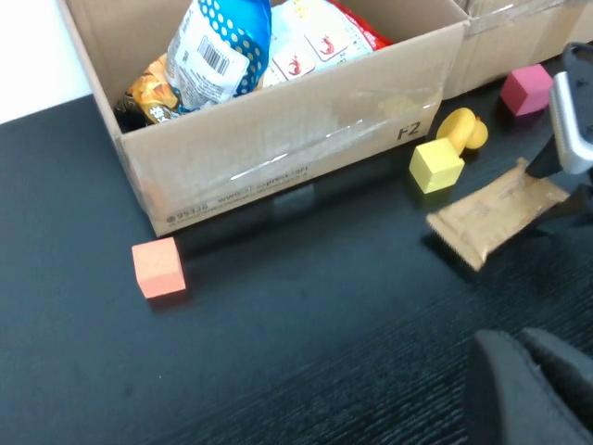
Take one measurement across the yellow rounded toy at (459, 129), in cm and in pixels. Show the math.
True span ≈ 4.6 cm
Edge pixels: (447, 117), (477, 147)
Apparent span = √((477 − 447)² + (147 − 117)²) = 42 px
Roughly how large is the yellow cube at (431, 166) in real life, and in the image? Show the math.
True span ≈ 4.9 cm
Edge pixels: (412, 173), (459, 157)
Apparent span = √((459 − 412)² + (173 − 157)²) = 50 px
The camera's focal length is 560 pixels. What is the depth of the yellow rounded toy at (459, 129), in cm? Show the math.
Depth = focal length × true span ÷ apparent span = 560 × 4.6 ÷ 42 = 61.3 cm
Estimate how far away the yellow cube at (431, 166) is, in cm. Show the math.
Depth = focal length × true span ÷ apparent span = 560 × 4.9 ÷ 50 = 54.9 cm
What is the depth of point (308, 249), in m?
0.54
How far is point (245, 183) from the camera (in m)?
0.53
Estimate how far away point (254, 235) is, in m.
0.55
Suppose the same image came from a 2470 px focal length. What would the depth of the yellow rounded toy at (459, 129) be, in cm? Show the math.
Depth = focal length × true span ÷ apparent span = 2470 × 4.6 ÷ 42 = 270.5 cm
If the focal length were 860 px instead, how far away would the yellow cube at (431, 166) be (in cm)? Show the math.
Depth = focal length × true span ÷ apparent span = 860 × 4.9 ÷ 50 = 84.3 cm
